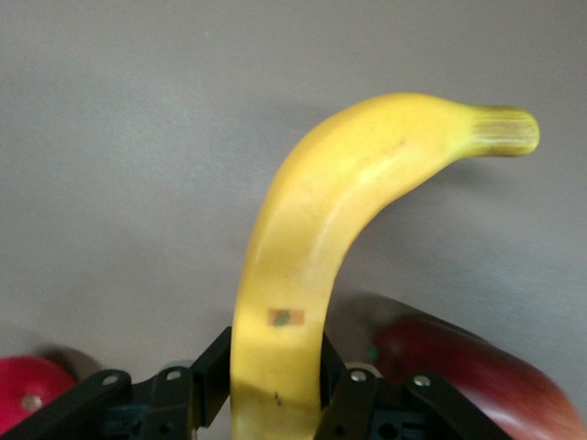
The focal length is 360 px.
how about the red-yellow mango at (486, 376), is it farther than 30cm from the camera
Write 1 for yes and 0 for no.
0
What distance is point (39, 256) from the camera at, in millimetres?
219mm
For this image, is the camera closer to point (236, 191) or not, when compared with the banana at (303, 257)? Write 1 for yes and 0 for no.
0
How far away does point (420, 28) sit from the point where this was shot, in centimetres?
20.2cm
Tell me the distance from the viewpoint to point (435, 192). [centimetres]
20.6cm
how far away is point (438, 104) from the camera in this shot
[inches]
4.9in
